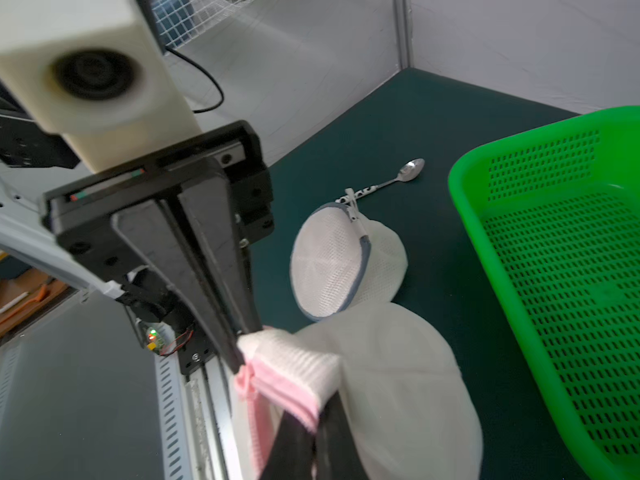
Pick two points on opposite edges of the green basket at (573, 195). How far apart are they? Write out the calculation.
Physical size ≈ 35.2 cm
Opposite edges: (570, 119), (570, 450)
Apparent size = 450 − 119 = 331 px
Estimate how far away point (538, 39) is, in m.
0.489
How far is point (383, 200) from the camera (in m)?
0.534
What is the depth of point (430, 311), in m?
0.386
